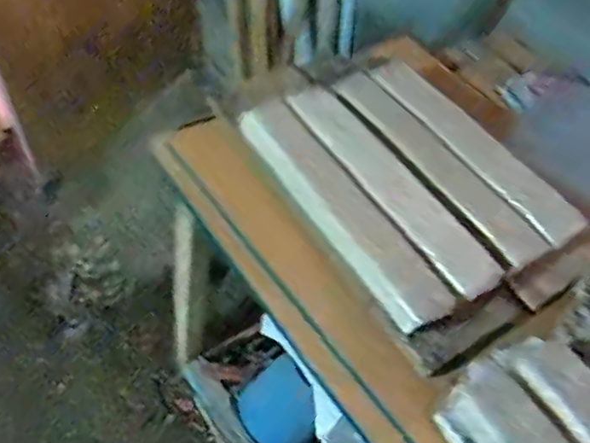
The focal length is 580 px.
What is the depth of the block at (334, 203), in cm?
73.6
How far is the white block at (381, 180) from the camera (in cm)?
76.7
